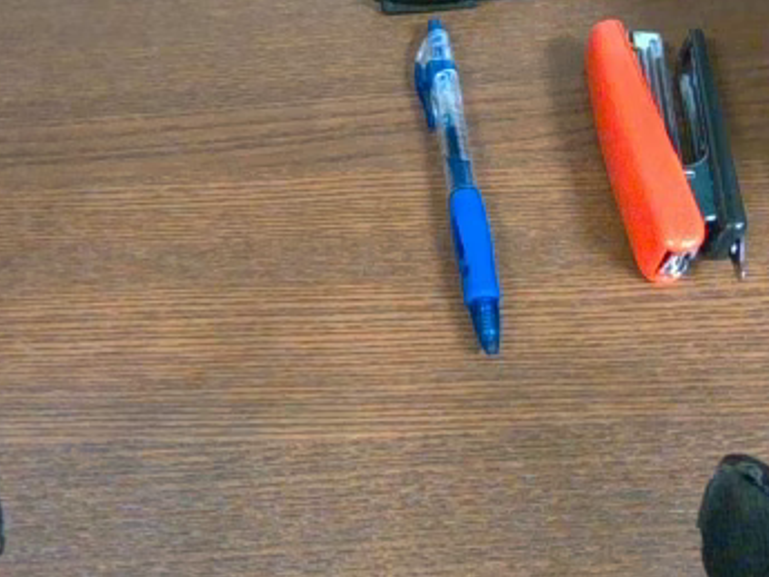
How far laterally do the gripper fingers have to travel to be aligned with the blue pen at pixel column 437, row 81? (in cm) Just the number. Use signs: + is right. +3.0
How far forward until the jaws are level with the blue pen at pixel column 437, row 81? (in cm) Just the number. 19.7
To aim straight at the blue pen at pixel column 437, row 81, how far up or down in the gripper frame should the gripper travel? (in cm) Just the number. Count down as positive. -0.5
